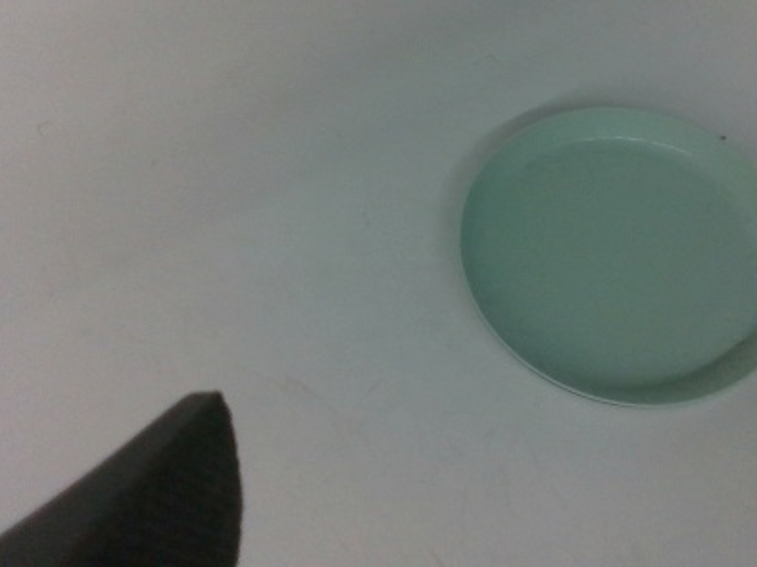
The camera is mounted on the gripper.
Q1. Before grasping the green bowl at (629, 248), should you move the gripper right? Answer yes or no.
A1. Yes

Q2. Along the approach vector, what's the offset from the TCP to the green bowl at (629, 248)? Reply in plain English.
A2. Along the tool axis, the green bowl at (629, 248) sits beyond the tool tip by 13.8 in.

